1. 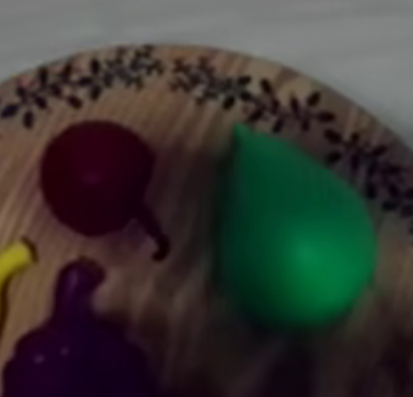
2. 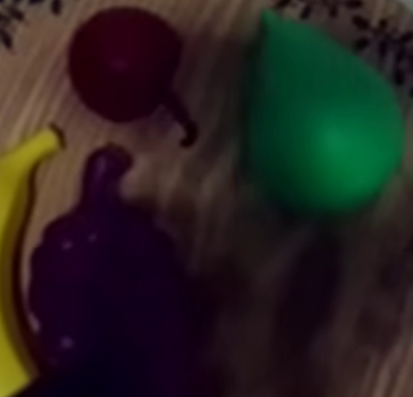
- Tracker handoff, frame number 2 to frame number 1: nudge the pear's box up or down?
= down
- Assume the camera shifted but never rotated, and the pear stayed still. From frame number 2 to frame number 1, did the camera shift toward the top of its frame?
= yes
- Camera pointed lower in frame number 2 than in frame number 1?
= yes
